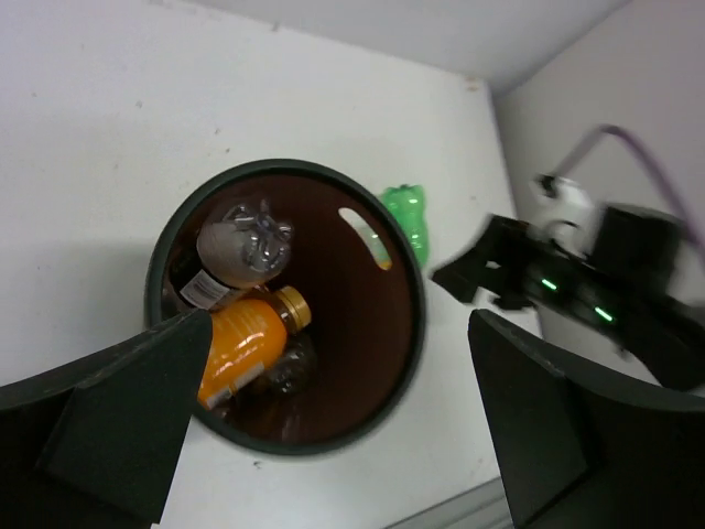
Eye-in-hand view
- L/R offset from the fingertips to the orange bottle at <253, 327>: left: 7.6 cm
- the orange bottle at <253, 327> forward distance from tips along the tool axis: 10.1 cm
